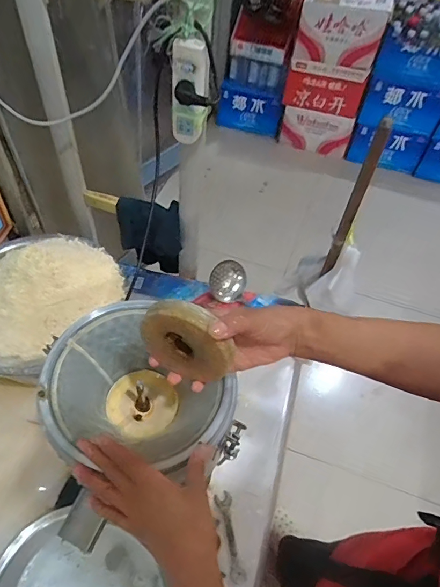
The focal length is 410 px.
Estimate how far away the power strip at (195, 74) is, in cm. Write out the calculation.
Opposite edges: (190, 38), (190, 146)
Real size across the line of sight ≈ 19.0 cm
Size in pixels = 146 - 38 = 108 px
Distance = focal length * real size / size in pixels = 410 * 19.0 / 108 = 72.1 cm
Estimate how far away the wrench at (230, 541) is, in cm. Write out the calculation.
Opposite edges: (221, 492), (237, 583)
Real size across the line of sight ≈ 18.0 cm
Size in pixels = sqrt((237 - 221)^2 + (583 - 492)^2) = 92 px
Distance = focal length * real size / size in pixels = 410 * 18.0 / 92 = 80.2 cm
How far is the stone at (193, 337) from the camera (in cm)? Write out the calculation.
Opposite edges: (144, 342), (232, 342)
Real size across the line of sight ≈ 9.2 cm
Size in pixels = 232 - 144 = 88 px
Distance = focal length * real size / size in pixels = 410 * 9.2 / 88 = 42.9 cm
